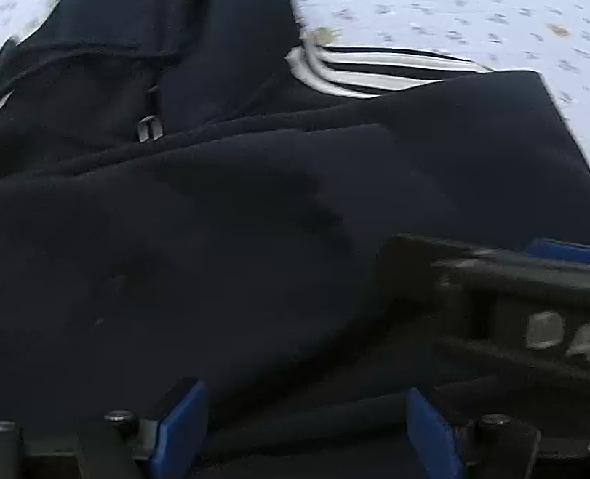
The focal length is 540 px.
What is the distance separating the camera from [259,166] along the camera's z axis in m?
0.27

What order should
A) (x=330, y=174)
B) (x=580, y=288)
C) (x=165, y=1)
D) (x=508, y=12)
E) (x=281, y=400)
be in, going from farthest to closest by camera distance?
(x=508, y=12) → (x=165, y=1) → (x=330, y=174) → (x=281, y=400) → (x=580, y=288)

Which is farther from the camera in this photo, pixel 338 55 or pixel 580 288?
pixel 338 55

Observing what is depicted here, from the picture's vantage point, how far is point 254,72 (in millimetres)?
319

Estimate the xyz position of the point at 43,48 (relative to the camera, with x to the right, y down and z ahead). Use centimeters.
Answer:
(-15.7, -12.1, 29.9)

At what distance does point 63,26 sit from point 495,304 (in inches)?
13.23

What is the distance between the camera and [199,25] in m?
0.35

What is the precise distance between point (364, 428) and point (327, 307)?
58 millimetres

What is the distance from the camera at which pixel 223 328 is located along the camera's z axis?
0.24 meters

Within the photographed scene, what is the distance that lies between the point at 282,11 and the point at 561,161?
0.20 meters

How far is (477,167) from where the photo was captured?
301mm

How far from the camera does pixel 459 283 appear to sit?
105mm

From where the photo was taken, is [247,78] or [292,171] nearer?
[292,171]

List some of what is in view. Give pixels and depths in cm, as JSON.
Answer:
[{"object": "dark navy hoodie", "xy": [238, 256], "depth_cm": 26.3}]

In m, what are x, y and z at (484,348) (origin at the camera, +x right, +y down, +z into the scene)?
(0.037, 0.021, 0.101)

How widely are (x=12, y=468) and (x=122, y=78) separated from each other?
0.28 metres

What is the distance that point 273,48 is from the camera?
32.5 centimetres

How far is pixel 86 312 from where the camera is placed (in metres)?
0.24
